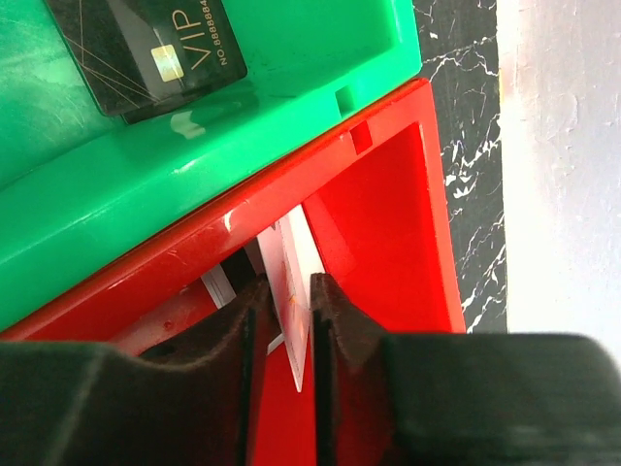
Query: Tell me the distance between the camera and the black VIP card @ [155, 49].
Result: 130 millimeters
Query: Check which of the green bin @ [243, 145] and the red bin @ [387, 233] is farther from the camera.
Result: The red bin
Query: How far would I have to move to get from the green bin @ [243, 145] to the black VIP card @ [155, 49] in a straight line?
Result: 80 millimeters
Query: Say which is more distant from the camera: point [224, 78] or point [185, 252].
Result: Point [224, 78]
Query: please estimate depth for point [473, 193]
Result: 312 millimeters
